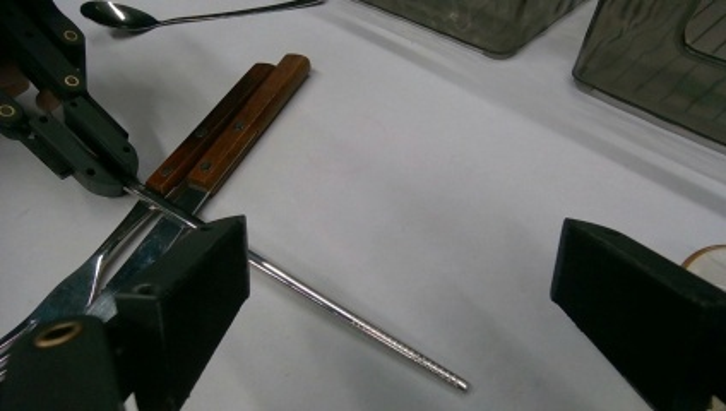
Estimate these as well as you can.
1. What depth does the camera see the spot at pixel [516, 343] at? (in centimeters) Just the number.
11.6
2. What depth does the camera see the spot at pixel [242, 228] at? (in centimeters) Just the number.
8.8
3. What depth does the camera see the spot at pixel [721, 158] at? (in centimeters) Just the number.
14.4
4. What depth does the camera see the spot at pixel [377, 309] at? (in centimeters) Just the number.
12.9
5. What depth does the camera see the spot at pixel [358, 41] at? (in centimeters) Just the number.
23.1
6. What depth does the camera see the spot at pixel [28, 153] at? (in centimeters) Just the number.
21.4
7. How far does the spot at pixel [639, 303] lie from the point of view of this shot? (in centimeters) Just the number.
6.5
